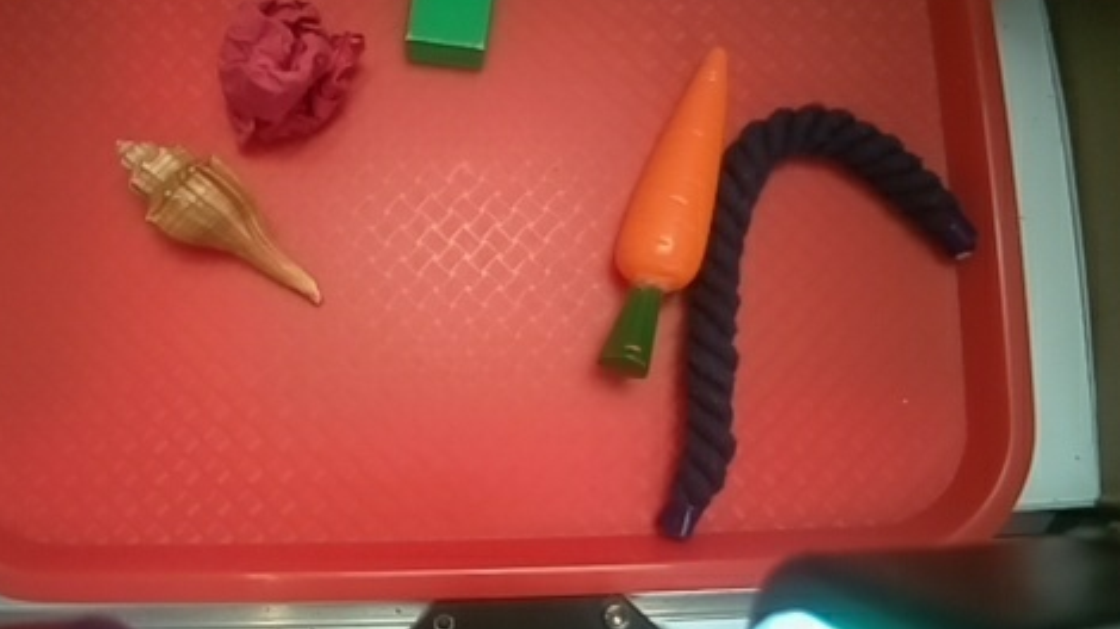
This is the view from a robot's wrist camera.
how wide the red paper near (x=289, y=65) is in meters?
=> 0.044 metres
How far are the tray near (x=344, y=480) and the red paper near (x=289, y=65) from each other in meters?
=> 0.143 metres
